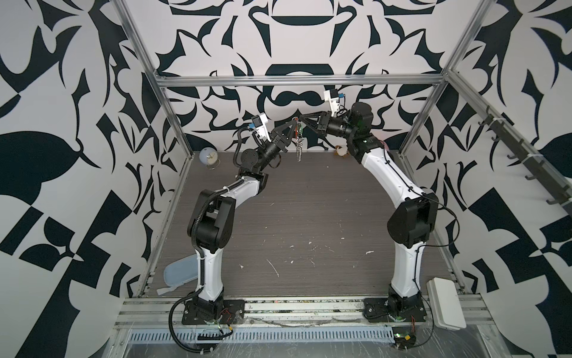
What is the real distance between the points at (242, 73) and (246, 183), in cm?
53.0
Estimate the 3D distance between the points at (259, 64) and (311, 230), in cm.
72.1
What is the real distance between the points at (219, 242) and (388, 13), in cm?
92.9
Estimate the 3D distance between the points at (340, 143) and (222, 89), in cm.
66.4
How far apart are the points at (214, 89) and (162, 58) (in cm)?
22.0
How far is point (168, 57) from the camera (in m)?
0.901
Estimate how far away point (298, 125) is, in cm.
77.1
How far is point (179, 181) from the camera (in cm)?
118.3
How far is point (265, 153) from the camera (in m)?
0.753
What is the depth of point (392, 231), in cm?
58.6
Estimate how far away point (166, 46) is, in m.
0.869
